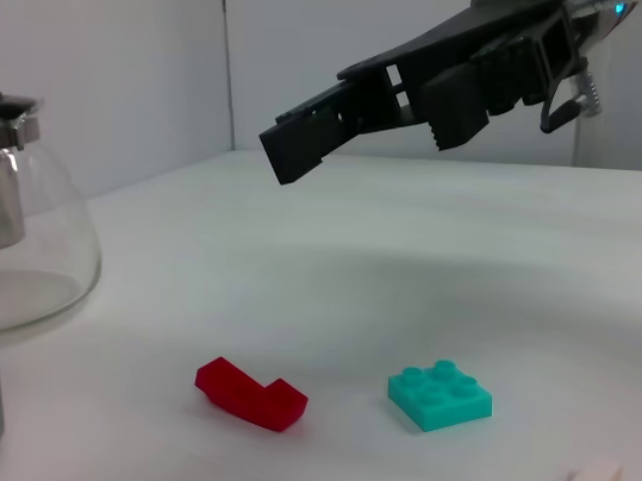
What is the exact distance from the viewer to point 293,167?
0.781ft

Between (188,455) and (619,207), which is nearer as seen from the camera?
(188,455)

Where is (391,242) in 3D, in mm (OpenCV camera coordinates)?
(51, 1, 527)

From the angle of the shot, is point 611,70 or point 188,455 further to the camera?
point 611,70

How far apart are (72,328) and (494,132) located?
21.48 inches

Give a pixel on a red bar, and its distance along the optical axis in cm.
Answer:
[251, 393], 29.9 cm

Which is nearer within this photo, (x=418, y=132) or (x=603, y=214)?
(x=603, y=214)

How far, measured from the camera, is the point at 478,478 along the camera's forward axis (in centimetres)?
26.1

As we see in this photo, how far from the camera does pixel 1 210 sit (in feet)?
1.26

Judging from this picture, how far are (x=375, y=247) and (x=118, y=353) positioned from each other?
21.6cm

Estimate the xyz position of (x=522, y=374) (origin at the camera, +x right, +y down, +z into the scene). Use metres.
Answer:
(0.091, 0.061, 0.334)

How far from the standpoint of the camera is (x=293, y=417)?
0.955ft

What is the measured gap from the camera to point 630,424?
11.58 inches

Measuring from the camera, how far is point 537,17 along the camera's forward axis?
0.866ft

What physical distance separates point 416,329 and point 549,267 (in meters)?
0.13

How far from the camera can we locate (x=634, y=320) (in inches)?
15.34

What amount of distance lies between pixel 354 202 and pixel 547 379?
1.081 feet

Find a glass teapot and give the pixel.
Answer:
(18,243)

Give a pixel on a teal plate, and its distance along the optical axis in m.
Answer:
(440,395), 0.294 m

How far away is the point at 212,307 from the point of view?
1.367 ft
